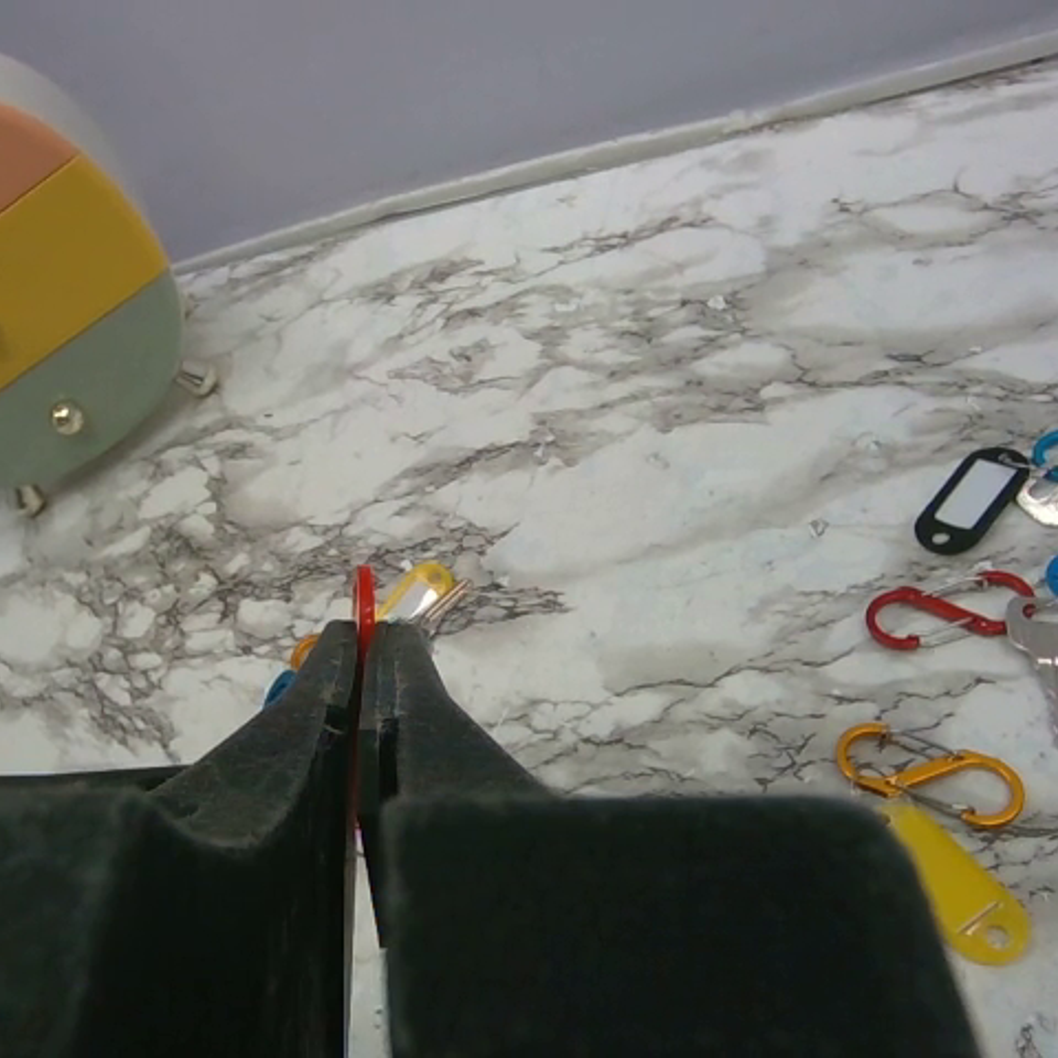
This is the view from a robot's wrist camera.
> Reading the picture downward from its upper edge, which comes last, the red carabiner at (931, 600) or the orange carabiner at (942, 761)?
the orange carabiner
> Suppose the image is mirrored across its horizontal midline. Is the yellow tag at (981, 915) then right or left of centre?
right
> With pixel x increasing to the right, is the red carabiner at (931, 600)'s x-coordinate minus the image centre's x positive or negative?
positive
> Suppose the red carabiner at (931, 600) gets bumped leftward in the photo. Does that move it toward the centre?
yes
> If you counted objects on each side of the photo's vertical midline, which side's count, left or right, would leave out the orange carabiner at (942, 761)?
left
